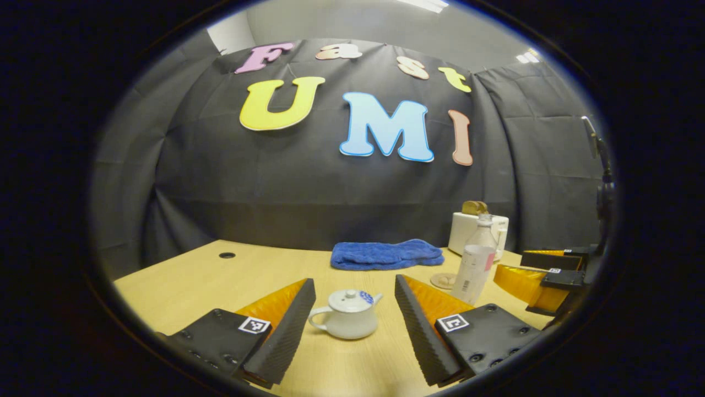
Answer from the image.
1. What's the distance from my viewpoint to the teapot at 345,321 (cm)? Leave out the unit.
18.4
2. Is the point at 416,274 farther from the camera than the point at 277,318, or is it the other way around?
point at 416,274
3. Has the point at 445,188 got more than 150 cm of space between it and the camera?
No
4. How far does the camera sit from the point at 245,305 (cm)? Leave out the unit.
23.3
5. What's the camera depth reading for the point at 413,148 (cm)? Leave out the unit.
61.9
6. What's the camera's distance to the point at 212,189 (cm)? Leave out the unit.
53.5
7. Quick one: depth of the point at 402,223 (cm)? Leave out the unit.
64.6
